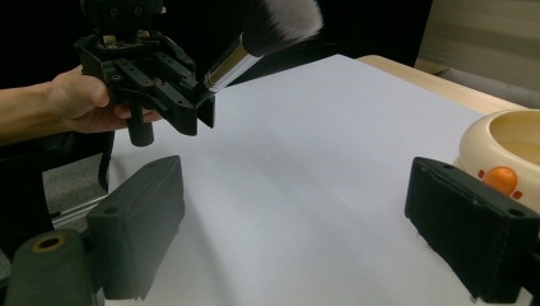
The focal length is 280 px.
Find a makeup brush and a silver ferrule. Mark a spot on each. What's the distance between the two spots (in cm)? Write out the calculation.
Makeup brush: pixel (284, 22), depth ≈ 10.8 cm
Silver ferrule: pixel (237, 63), depth ≈ 13.5 cm
Offset across the image ≈ 2.3 cm
Depth offset = 13.5 − 10.8 = 2.7 cm
Straight-line distance = √(offset across the image² + depth offset²) = √(2.3² + 2.7²) = 3.5 cm
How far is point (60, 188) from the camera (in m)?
1.405
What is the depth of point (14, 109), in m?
0.269
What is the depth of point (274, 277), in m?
0.233
